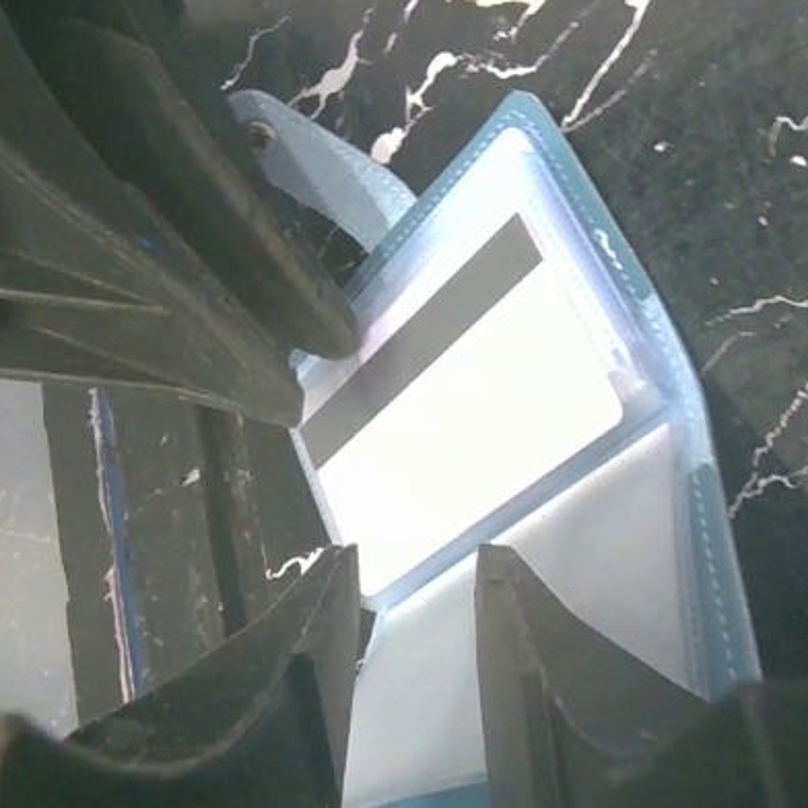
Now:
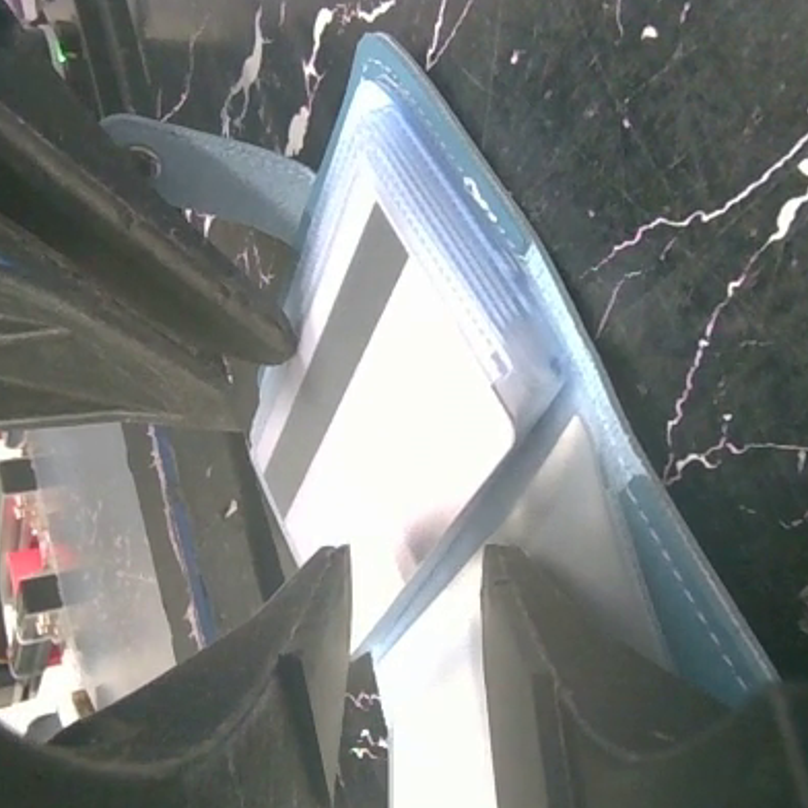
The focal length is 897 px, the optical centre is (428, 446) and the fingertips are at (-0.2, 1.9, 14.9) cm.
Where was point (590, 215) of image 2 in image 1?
[712, 282]
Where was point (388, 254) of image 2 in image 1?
[494, 278]
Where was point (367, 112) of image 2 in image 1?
[513, 152]
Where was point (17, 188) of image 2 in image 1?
[154, 167]
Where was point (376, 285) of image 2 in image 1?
[469, 303]
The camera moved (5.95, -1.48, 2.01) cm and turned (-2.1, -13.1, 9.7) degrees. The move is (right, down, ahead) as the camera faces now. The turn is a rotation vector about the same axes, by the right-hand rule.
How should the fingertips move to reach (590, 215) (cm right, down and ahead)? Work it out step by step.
In image 1: (712, 282)
Lens distortion: small
With the camera's turn undone = (712, 282) rotated by (2.1, 13.1, -9.7) degrees = (923, 159)
Shift in x = 923 - 590 = 333 px
Pixels from centre = 923 - 428 = 495 px
Depth = (focal length * move right - pixels from centre * move ahead) / shift = (897 * 5.95 - 495 * 2.01) / 333 = (5337.15 - 994.95) / 333 = 4342.2 / 333 = 13.0 cm
Right of the camera = (x - centre x) * depth / focal length = (590 - 428) * 13.0 / 897 = 2.3 cm
Down from the camera = (y - centre y) * depth / focal length = (215 - 446) * 13.0 / 897 = -3.3 cm
From the fingertips = (right, down, depth) - fingertips = (2.3, -3.3, 13.0) - (-0.2, 1.9, 14.9) = (2.5, -5.2, -1.9) cm
Between the fingers? no
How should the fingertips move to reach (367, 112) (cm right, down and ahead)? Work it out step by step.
In image 1: (513, 152)
Lens distortion: small
With the camera's turn undone = (513, 152) rotated by (2.1, 13.1, -9.7) degrees = (672, 73)
Shift in x = 672 - 367 = 305 px
Pixels from centre = 672 - 428 = 244 px
Depth = (focal length * move right - pixels from centre * move ahead) / shift = (897 * 5.95 - 244 * 2.01) / 305 = (5337.15 - 490.44) / 305 = 4846.71 / 305 = 15.9 cm
Right of the camera = (x - centre x) * depth / focal length = (367 - 428) * 15.9 / 897 = -1.1 cm
Down from the camera = (y - centre y) * depth / focal length = (112 - 446) * 15.9 / 897 = -5.9 cm
From the fingertips = (right, down, depth) - fingertips = (-1.1, -5.9, 15.9) - (-0.2, 1.9, 14.9) = (-0.9, -7.8, 1.0) cm
Between the fingers? no
